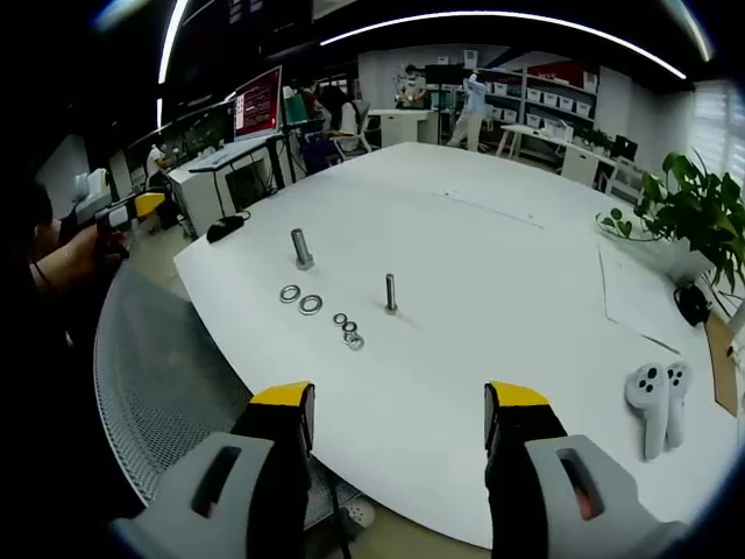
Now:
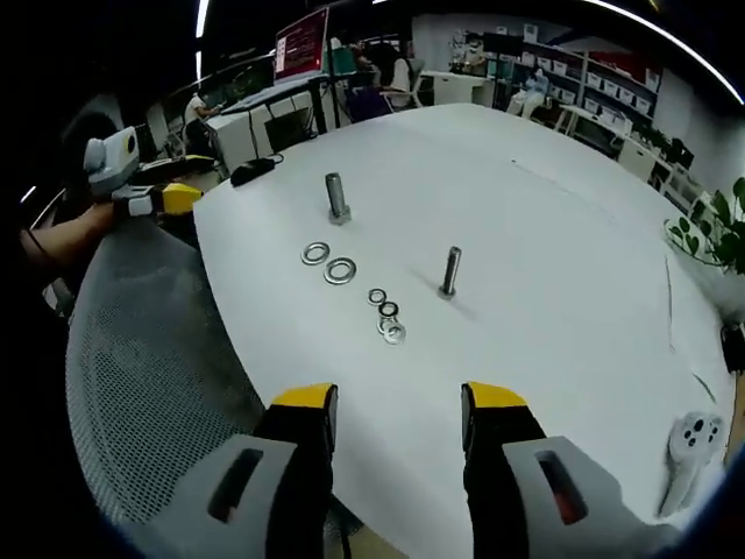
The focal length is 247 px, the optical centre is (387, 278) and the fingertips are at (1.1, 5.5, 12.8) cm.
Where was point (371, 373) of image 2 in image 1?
[342, 373]
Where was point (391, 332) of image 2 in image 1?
[353, 342]
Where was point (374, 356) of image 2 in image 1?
[341, 361]
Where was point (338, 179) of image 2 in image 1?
[301, 233]
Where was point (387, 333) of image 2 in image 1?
[350, 343]
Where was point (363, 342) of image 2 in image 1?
[332, 353]
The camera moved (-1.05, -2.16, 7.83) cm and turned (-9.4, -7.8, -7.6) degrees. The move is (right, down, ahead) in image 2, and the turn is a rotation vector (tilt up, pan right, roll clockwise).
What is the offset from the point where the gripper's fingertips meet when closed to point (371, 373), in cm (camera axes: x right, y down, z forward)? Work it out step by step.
Match in image 1: (342, 373)
Lens distortion: small
Without the rotation = (342, 373) rotated by (9.4, 7.8, 7.6) degrees = (369, 324)
Parallax in y = 324 − 373 = -49 px
Pixels from centre = 324 − 278 = 46 px
Depth = (focal length × move down − pixels from centre × move ahead) ÷ parallax = (247 × (-2.16) − 46 × 7.83) ÷ (-49) = (-533.52 − 360.18) ÷ (-49) = -893.7 ÷ (-49) = 18.2 cm
Right of the camera ≈ -1.2 cm
Down from the camera ≈ 7.4 cm
From the fingertips = (right, down, depth) − fingertips = (-1.2, 7.4, 18.2) − (1.1, 5.5, 12.8) = (-2.3, 1.9, 5.4) cm
Is that point where the fingertips would close? no
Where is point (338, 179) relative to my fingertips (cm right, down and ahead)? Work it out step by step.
Match in image 1: (301, 233)
Lens distortion: small
Without the rotation = (301, 233) rotated by (9.4, 7.8, 7.6) degrees = (343, 183)
Parallax in x = 343 − 338 = 5 px, too small to triangulate
Estimated depth ≈ 27.5 cm
Right of the camera ≈ -5.9 cm
Down from the camera ≈ -11.8 cm
From the fingertips = (right, down, depth) − fingertips = (-5.9, -11.8, 27.5) − (1.1, 5.5, 12.8) = (-7.0, -17.3, 14.7) cm
Is that point where the fingertips would close? no
